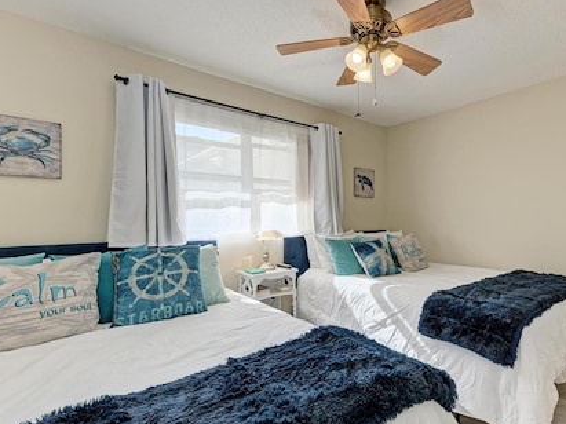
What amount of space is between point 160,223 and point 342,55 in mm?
1897

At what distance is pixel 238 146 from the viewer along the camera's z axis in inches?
122

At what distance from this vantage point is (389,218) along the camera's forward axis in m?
4.31

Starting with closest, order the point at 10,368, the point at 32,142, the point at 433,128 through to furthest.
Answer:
the point at 10,368
the point at 32,142
the point at 433,128

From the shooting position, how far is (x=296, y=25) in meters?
2.14

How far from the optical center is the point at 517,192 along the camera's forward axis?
2911 millimetres

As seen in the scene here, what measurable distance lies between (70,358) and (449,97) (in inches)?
142

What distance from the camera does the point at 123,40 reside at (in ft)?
8.29

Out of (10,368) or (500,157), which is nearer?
(10,368)

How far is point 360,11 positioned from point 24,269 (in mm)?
2099

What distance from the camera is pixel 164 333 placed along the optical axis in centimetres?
173

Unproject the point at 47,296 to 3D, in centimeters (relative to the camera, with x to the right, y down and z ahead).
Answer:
(-112, 42, 178)

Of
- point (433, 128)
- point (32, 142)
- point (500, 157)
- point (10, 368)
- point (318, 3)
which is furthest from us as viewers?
point (433, 128)

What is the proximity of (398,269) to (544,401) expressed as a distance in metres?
1.59

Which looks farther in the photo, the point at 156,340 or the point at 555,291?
the point at 555,291

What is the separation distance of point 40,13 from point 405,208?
3776mm

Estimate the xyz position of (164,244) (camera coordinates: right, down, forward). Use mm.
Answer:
(-849, 247, 2609)

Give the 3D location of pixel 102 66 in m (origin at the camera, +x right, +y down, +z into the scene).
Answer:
(-1.23, -1.03, 2.54)

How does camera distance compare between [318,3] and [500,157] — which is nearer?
[318,3]

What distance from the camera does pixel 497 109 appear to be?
3064 millimetres

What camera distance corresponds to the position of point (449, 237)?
3.54 metres

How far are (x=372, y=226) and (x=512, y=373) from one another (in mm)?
2724

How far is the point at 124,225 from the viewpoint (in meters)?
2.50
